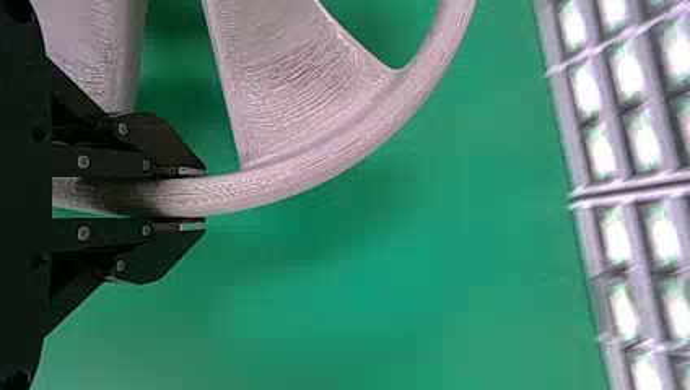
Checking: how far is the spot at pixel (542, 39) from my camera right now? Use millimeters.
456 mm
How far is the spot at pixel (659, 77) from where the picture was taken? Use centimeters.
35.4 cm
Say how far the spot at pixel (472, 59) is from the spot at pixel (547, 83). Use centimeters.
12.9 cm
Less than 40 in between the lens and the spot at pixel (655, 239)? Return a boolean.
True
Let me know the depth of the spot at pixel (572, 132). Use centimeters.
43.1 cm
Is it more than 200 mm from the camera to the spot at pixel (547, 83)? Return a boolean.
True
